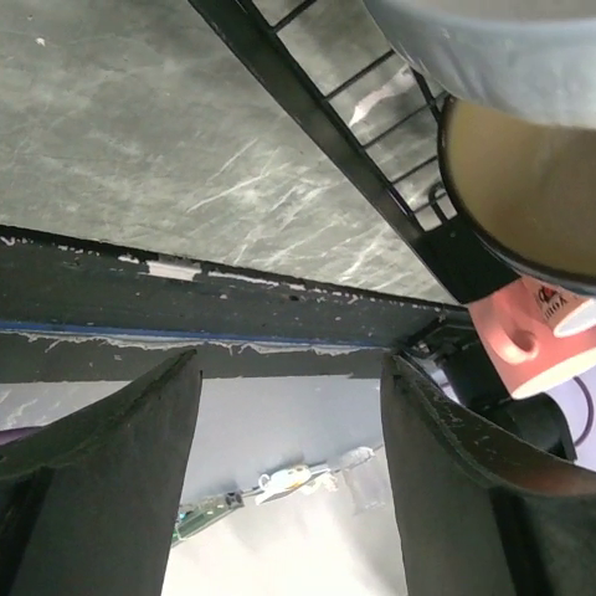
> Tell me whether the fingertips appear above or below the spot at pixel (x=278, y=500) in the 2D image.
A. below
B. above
B.
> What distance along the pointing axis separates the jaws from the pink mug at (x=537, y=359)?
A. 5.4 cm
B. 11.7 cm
B.
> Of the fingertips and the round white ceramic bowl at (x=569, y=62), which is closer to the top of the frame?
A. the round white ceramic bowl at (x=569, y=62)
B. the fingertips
A.
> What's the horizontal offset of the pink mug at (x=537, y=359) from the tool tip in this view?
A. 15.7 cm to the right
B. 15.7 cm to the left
A.
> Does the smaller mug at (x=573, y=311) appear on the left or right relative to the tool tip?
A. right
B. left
A.
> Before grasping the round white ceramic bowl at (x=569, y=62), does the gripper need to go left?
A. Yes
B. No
B.
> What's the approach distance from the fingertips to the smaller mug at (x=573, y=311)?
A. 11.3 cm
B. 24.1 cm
A.
